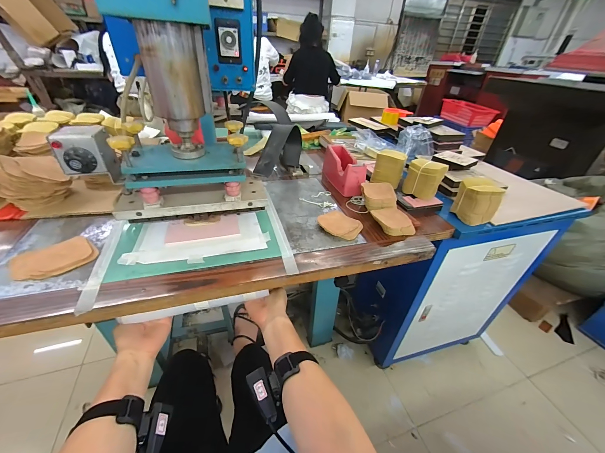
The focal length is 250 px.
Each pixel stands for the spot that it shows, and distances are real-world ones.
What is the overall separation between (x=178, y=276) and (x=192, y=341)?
811 millimetres

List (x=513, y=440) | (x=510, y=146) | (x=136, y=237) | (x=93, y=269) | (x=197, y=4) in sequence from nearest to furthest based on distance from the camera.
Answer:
(x=197, y=4) → (x=93, y=269) → (x=136, y=237) → (x=513, y=440) → (x=510, y=146)

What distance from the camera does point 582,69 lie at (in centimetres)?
134.3

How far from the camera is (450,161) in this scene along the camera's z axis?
2.705 ft

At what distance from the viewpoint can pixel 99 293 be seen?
0.423 metres

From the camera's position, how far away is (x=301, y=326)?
1.267 meters

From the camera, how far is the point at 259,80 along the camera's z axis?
7.030ft

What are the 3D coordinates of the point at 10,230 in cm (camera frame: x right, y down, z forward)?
(-61.4, 0.8, 53.5)

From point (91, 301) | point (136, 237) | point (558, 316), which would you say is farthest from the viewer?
point (558, 316)

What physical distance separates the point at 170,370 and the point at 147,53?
2.116 feet

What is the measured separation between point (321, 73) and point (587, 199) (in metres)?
2.024

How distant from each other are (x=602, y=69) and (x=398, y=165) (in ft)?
4.921

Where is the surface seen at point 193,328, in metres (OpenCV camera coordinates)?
(-0.496, 0.463, 1.156)

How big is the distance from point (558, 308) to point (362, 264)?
5.371ft

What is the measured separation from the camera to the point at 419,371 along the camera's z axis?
3.664 feet

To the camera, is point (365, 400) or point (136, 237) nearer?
point (136, 237)

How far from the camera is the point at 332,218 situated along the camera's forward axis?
0.623 meters

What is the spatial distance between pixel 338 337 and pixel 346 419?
0.922 m

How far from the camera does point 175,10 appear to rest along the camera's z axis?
350 mm

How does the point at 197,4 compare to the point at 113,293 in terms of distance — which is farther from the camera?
the point at 113,293

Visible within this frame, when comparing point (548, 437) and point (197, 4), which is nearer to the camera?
point (197, 4)

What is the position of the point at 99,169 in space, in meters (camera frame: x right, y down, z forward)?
(-0.392, -0.110, 0.491)

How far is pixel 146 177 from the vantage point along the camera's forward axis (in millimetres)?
485
